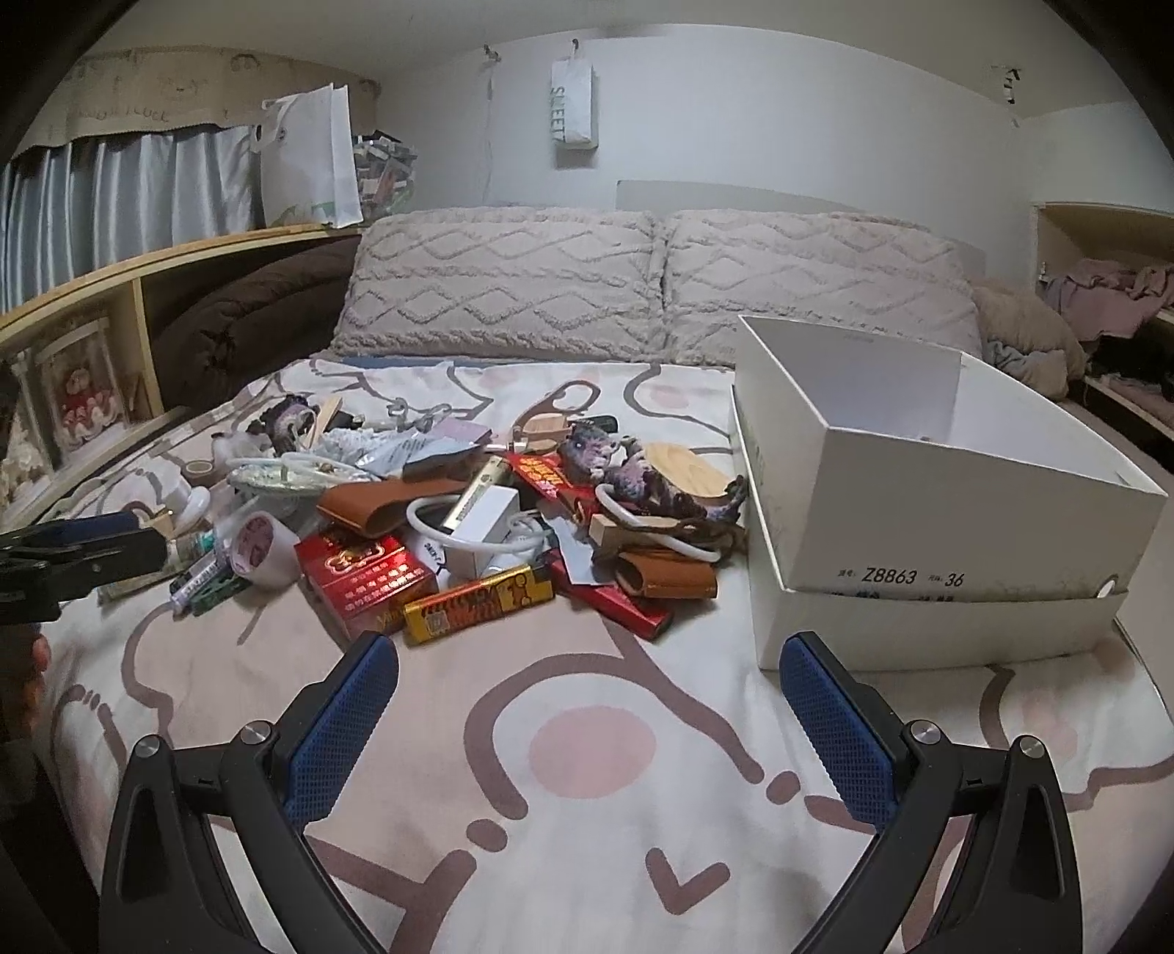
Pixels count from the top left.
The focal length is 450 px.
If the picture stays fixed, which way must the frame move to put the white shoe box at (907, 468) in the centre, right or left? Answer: Right.
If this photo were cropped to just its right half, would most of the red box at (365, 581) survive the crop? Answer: No.
